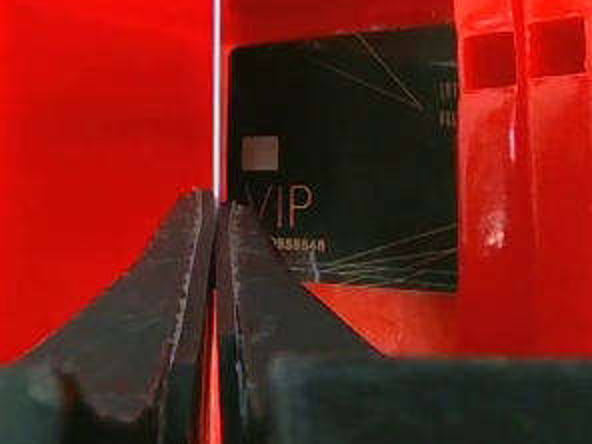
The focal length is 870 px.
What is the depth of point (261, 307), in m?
0.10
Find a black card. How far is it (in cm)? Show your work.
Position in the image: (345, 101)
Edge pixels: (343, 35), (343, 283)
Apparent size = 283 - 35 = 248 px
Actual size ≈ 5.9 cm
Depth = focal length × actual size / apparent size = 870 × 5.9 / 248 = 20.7 cm
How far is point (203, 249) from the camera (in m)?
0.12
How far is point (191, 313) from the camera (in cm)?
9.6
